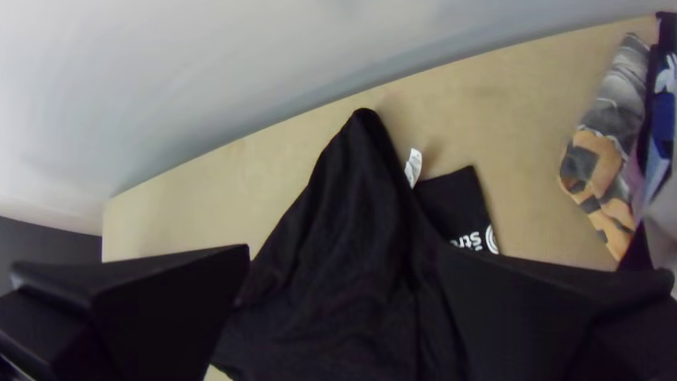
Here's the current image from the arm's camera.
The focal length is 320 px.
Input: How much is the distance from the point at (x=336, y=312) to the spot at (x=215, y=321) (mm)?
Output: approximately 191mm
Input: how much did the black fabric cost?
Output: can't tell from the photo
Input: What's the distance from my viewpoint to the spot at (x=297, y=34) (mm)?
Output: approximately 283mm
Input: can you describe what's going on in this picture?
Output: a crumpled black piece of fabric with a small white tag lies on a tan surface, with a bit of white lettering showing on a dark part beside it. some patterned cloths are bunched up at the right edge, and a pale grey surface runs along the top. two dark gripper fingers reach in from the bottom.
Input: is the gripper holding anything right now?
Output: doesn't look like it, the fingers are apart over the black fabric
